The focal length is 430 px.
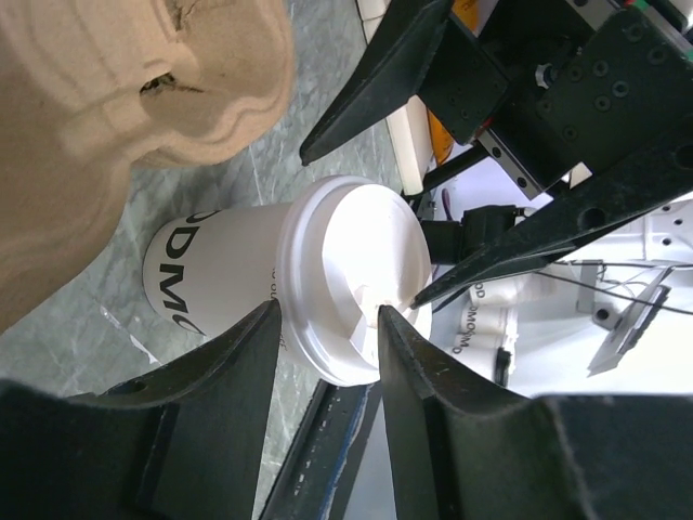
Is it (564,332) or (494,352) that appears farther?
(564,332)

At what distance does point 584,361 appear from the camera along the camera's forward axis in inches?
51.16

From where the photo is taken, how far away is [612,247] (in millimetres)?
442

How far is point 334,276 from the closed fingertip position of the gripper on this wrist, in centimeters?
1.4

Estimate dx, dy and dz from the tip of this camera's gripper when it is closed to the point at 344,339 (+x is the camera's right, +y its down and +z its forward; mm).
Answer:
(6, 10, 5)

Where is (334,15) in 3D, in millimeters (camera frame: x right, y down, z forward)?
(-10, -222, 378)

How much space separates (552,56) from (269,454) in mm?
314

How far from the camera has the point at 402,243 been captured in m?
0.189

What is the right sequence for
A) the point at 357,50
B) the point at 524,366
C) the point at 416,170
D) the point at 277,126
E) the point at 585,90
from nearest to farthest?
the point at 585,90 < the point at 277,126 < the point at 357,50 < the point at 416,170 < the point at 524,366

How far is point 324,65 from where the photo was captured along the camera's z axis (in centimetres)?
36.7

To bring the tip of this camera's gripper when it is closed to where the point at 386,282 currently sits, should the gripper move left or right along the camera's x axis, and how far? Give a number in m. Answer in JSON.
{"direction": "right", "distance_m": 0.023}

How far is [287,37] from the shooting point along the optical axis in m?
0.196

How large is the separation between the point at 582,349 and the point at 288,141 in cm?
126.4

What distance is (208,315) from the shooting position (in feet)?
0.633

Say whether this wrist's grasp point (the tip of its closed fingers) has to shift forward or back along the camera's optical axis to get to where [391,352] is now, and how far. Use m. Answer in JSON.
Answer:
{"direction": "back", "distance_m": 0.040}

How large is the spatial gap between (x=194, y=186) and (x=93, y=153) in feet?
0.394

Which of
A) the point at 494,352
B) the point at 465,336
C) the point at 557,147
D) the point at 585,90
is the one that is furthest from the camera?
the point at 465,336

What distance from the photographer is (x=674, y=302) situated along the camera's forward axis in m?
0.715

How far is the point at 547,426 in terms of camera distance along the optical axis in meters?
0.034

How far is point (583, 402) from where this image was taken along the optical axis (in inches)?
1.31

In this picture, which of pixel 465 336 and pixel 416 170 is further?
pixel 465 336

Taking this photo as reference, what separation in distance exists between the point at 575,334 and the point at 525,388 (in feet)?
1.172

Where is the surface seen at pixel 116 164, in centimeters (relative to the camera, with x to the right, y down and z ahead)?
(-6.7, -2.9, 12.4)

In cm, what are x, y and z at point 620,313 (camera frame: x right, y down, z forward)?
(57.8, 10.6, 87.8)

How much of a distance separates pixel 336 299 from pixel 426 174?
19.08 inches

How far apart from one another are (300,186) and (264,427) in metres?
0.244

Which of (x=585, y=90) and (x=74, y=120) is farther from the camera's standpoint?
(x=585, y=90)
